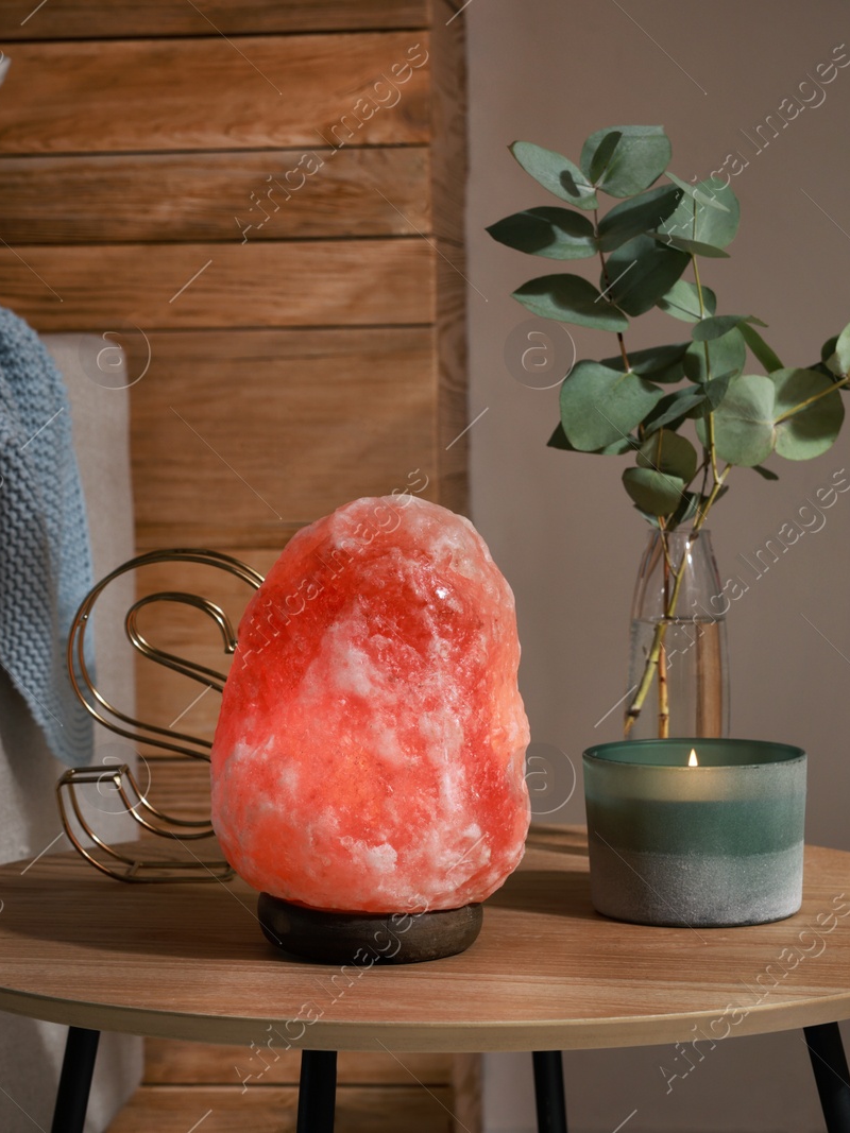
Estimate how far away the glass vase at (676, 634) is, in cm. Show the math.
Edge pixels: (676, 530), (676, 737)
Actual size ~ 12.0 cm
Apparent size = 737 - 530 = 207 px
Focal length ~ 1430 px
Distance from the camera = focal length * actual size / apparent size = 1430 * 12.0 / 207 = 82.9 cm
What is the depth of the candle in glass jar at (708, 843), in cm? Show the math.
Edge pixels: (587, 828), (805, 828)
Actual size ~ 10.8 cm
Apparent size = 805 - 587 = 218 px
Distance from the camera = focal length * actual size / apparent size = 1430 * 10.8 / 218 = 70.8 cm
